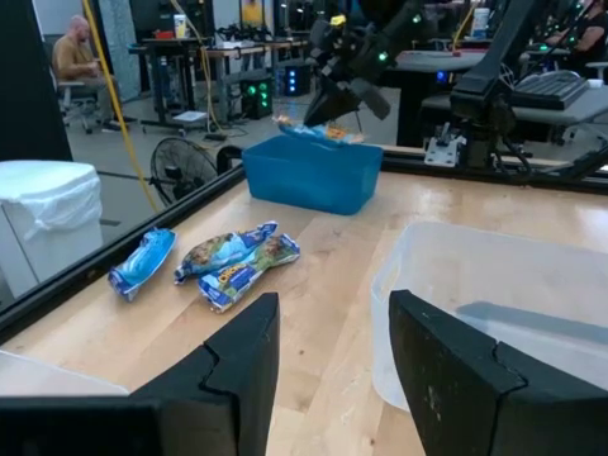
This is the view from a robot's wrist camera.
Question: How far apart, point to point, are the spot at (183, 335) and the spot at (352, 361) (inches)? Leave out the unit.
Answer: 5.6

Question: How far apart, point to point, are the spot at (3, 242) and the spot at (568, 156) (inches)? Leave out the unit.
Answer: 69.3

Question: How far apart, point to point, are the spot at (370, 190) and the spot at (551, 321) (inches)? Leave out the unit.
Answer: 12.1

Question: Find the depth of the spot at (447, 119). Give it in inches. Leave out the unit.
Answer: 39.1

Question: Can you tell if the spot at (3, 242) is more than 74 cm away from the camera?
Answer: yes

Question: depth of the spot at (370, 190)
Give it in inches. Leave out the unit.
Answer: 23.7

